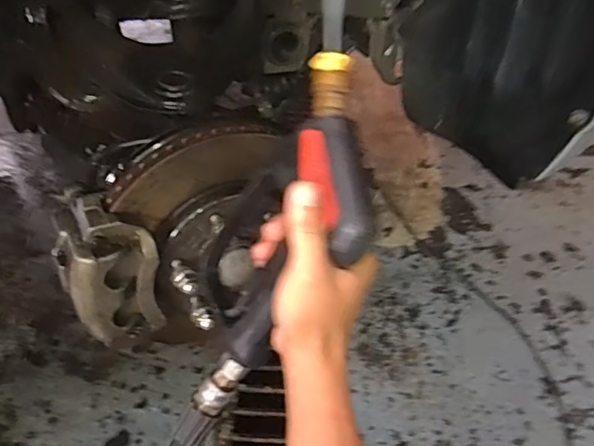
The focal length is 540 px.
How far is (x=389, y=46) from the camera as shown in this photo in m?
1.003

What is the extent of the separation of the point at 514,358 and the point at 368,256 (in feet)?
2.623

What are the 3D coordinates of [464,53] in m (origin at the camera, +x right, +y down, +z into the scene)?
(0.258, -0.260, 0.828)

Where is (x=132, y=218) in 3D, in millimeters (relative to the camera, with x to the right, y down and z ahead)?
(-177, -5, 577)

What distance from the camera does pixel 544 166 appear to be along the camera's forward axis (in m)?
0.684

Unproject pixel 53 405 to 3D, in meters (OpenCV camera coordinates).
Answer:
(-0.432, 0.323, 0.955)

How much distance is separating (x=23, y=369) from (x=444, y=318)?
2.725 ft

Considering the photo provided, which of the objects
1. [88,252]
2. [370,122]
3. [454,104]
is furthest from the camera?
[370,122]

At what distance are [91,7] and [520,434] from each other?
0.970 meters

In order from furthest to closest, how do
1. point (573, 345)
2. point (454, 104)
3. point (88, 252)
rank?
point (573, 345) → point (454, 104) → point (88, 252)

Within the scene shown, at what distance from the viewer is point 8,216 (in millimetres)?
1324

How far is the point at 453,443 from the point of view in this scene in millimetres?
925

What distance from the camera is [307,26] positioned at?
0.924 meters

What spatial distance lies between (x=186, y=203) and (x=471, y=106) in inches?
19.24

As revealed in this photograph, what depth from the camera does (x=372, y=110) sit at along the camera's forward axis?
5.680 ft

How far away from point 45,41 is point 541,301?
1.067m

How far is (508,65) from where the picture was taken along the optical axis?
28.89 inches

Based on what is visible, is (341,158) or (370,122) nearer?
(341,158)

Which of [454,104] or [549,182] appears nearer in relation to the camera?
[454,104]

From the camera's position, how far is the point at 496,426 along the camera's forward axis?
94.3 cm

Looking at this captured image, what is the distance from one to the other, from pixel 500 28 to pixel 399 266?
620 millimetres

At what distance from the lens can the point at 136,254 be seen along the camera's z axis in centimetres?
58.3
